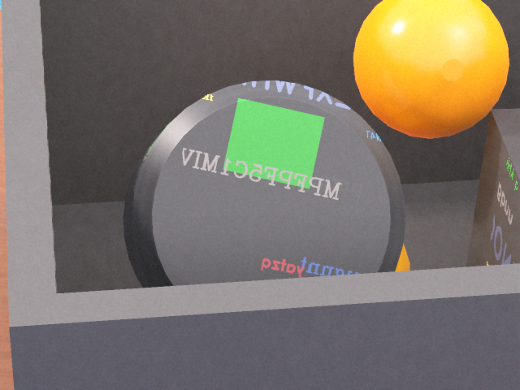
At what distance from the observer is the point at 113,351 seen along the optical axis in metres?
0.508

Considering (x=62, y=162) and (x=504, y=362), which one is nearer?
(x=504, y=362)

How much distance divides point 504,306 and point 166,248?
0.414ft

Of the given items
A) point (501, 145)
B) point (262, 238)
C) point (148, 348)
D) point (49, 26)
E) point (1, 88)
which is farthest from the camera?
point (1, 88)

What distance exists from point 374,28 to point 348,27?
8.0 cm

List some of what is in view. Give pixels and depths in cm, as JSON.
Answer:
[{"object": "jar", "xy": [263, 192], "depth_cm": 60.1}]

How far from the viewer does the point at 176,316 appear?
504 mm

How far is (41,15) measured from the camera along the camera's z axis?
0.773 metres

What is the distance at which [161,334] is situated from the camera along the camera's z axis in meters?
0.507

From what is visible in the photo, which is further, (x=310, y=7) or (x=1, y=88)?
(x=1, y=88)

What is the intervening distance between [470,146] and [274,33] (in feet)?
0.358

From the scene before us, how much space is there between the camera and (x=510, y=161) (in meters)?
0.704

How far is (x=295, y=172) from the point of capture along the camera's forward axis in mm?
602

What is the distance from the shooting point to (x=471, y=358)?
52.5cm

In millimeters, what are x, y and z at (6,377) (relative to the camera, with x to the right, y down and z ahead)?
(-99, 71, 740)

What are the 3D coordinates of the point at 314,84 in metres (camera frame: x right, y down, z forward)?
(0.023, -0.047, 0.809)

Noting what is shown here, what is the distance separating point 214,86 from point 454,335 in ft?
1.001

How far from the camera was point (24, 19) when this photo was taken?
62.9 cm
